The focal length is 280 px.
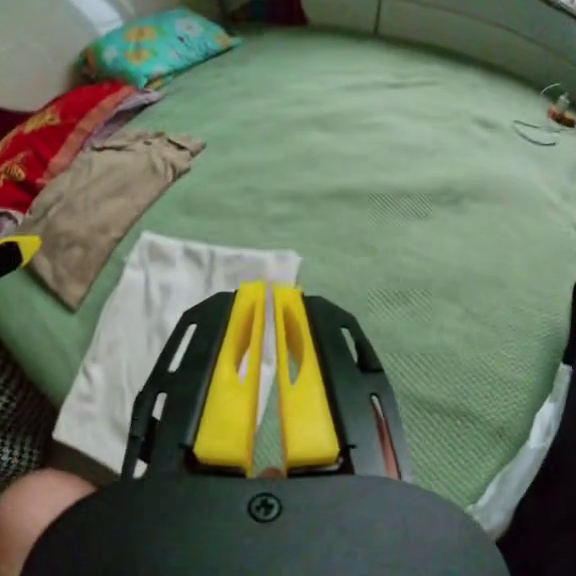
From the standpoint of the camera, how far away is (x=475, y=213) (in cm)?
43.5

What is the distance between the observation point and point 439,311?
357mm

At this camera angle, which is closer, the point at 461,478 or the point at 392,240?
the point at 461,478

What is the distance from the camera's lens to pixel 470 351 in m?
0.323

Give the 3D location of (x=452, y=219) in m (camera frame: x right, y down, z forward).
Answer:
(0.287, -0.119, 0.433)

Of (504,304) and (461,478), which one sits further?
(504,304)

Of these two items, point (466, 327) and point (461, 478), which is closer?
point (461, 478)

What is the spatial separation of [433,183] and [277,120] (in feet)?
1.276

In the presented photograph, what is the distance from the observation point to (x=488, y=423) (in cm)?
27.5

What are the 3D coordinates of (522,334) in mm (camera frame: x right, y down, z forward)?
(340, 64, 319)

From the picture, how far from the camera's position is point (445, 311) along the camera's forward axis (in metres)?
0.356

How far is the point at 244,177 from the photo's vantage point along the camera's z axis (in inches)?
20.18

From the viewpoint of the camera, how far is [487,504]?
0.647 ft

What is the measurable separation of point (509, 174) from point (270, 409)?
2.254ft

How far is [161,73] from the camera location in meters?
0.814

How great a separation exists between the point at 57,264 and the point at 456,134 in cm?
96.8

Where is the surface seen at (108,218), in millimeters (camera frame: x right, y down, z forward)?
(-348, -138, 467)

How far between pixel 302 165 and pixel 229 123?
0.270m

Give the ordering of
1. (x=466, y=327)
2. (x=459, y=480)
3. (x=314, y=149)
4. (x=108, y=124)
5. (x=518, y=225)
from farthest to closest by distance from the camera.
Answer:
1. (x=108, y=124)
2. (x=314, y=149)
3. (x=518, y=225)
4. (x=466, y=327)
5. (x=459, y=480)

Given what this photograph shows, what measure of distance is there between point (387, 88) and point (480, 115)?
0.993 feet

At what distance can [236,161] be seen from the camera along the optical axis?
1.770 ft

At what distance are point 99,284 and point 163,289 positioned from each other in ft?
0.494

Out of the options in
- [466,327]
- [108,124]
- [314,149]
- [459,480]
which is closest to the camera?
[459,480]
